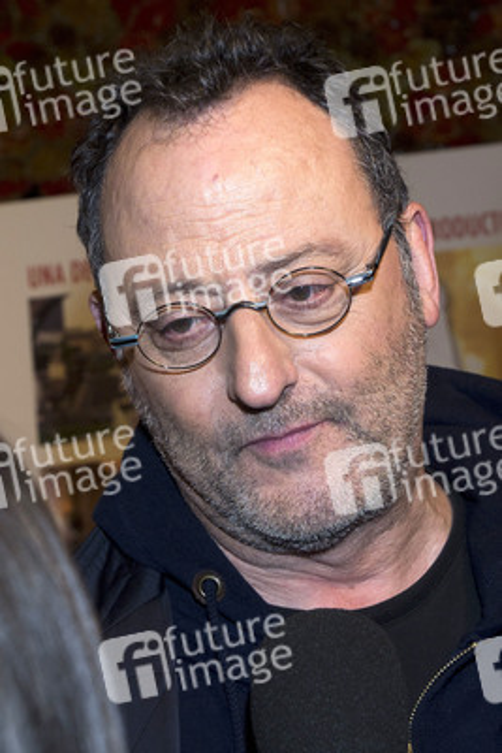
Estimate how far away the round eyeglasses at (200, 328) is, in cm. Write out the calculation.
Opposite edges: (110, 348), (385, 253)
True size ≈ 16.2 cm
Size in the image = sqrt((385 - 110)^2 + (348 - 253)^2) = 291 px
Focal length ≈ 1260 px
Distance from the camera = focal length * true size / size in the image = 1260 * 16.2 / 291 = 70.1 cm
